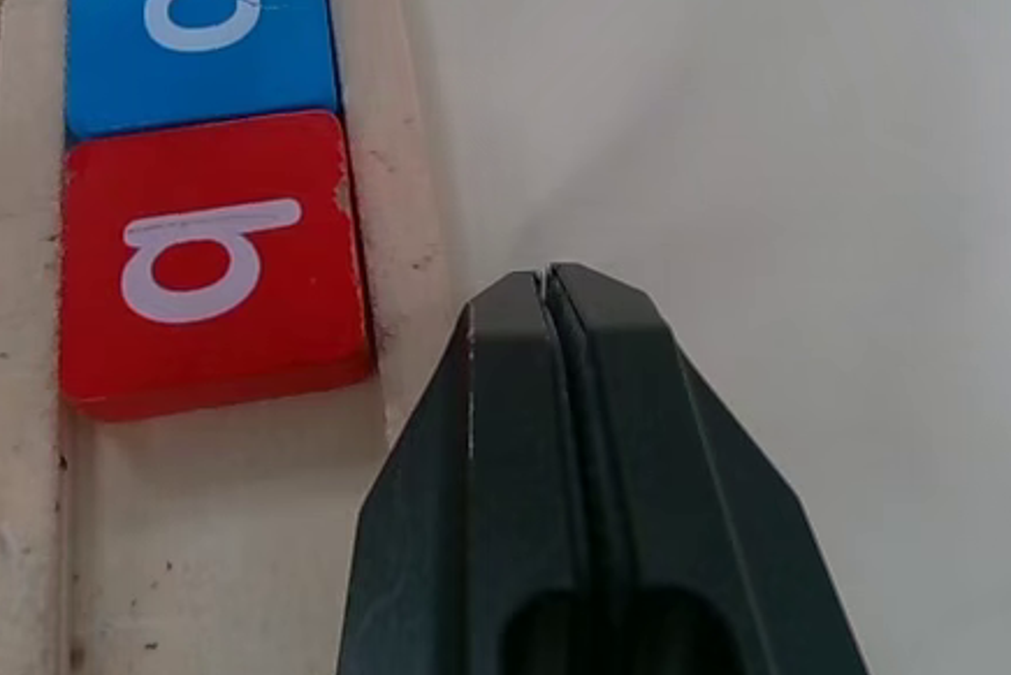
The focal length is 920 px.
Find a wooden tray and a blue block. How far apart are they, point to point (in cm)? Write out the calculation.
Wooden tray: at (98, 601), depth ≈ 9.3 cm
Blue block: at (200, 22), depth ≈ 11.3 cm
Difference in the image plane ≈ 6.4 cm
Depth difference = 11.3 − 9.3 = 2.0 cm
Total distance = √(difference in the image plane² + depth difference²) = √(6.4² + 2.0²) = 6.7 cm
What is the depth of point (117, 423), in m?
0.100
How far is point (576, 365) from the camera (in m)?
0.074
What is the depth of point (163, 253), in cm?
10.0
